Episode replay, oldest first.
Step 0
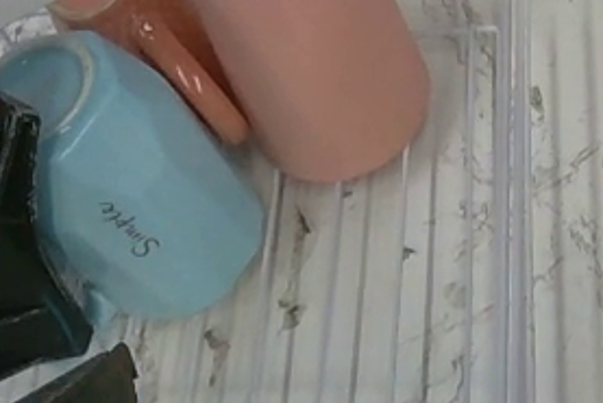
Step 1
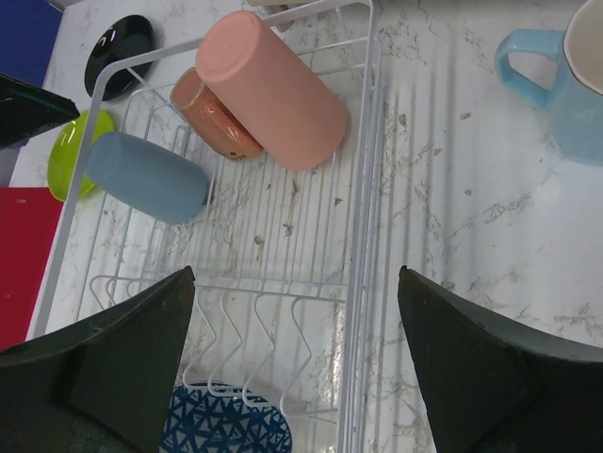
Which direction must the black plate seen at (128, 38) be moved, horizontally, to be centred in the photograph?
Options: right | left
right
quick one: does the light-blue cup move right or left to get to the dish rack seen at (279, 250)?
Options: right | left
left
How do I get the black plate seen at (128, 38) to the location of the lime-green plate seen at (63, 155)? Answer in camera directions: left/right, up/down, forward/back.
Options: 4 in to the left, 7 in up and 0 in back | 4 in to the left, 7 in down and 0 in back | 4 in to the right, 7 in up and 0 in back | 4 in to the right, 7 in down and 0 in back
4 in to the left, 7 in down and 0 in back
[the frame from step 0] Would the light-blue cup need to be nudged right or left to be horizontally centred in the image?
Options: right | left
right
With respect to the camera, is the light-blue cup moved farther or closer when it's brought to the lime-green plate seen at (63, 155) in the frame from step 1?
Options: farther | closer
farther
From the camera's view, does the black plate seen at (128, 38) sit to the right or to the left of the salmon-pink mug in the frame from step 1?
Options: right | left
left
